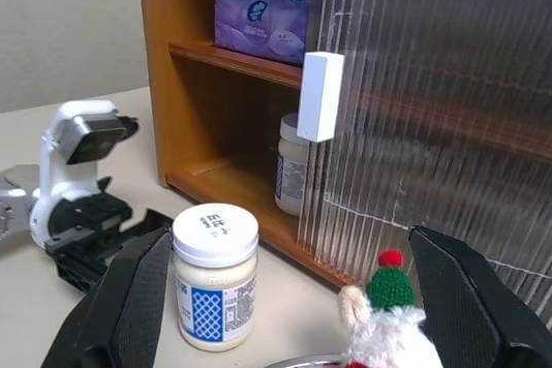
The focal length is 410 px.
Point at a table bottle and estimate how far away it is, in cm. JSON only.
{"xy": [214, 275], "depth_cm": 24.5}
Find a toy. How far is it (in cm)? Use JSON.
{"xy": [388, 353], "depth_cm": 18.6}
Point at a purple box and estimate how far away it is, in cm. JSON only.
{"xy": [265, 10], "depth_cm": 33.4}
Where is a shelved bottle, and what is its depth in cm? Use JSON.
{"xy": [290, 166], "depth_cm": 36.0}
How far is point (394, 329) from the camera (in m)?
0.191
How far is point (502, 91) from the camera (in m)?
0.206
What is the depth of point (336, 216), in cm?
30.6
